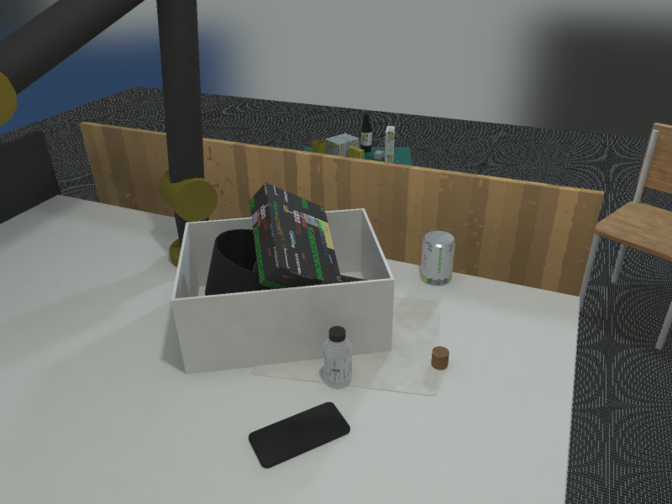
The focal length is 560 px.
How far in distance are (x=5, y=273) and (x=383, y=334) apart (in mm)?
967

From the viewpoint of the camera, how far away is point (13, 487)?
85.7 cm

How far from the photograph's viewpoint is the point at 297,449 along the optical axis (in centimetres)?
89.9

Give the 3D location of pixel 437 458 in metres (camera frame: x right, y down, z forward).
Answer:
(0.161, 0.328, 0.890)

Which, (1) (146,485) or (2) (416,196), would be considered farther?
(2) (416,196)

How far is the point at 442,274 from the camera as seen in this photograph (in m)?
1.29

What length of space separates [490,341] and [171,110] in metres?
0.84

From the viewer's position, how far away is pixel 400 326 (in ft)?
3.87

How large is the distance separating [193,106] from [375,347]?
653 millimetres

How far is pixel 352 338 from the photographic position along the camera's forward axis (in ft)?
3.54

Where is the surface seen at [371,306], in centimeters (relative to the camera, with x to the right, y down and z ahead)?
(6.7, 10.1, 104.8)

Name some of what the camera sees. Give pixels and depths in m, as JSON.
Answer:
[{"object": "cylinder", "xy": [440, 358], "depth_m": 1.048}, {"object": "box", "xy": [291, 240], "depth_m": 1.044}, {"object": "can", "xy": [437, 258], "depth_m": 1.268}, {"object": "phone", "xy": [298, 434], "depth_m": 0.925}]

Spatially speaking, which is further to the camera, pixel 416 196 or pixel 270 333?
pixel 416 196

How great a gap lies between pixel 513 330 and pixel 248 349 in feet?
1.79

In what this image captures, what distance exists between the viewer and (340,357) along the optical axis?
0.99m

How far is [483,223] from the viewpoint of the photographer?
145.4 cm

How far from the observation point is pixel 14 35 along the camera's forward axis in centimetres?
96.4

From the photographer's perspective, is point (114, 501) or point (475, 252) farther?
point (475, 252)
